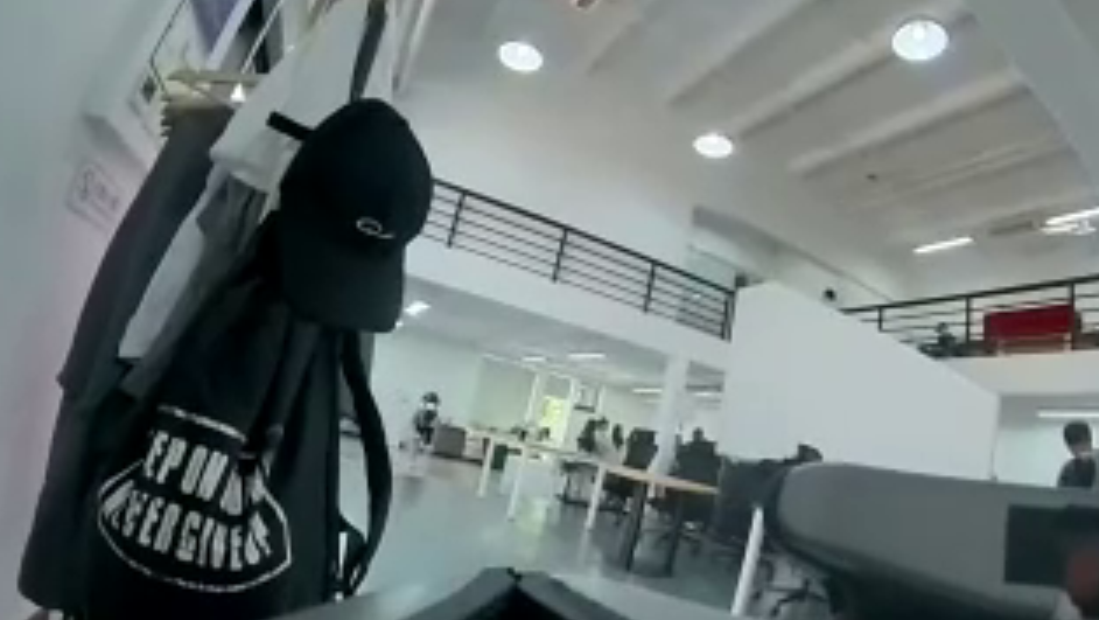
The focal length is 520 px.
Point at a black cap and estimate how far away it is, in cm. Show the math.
Position in the image: (355, 187)
Endpoints: (281, 192), (416, 230)
Span in pixels = √((416 − 281)² + (230 − 192)²) = 140 px
True span ≈ 15.0 cm
Distance = focal length × true span ÷ span in pixels = 520 × 15.0 ÷ 140 = 55.7 cm
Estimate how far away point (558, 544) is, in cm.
419.4
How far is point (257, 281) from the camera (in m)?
0.50
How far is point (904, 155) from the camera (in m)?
6.32
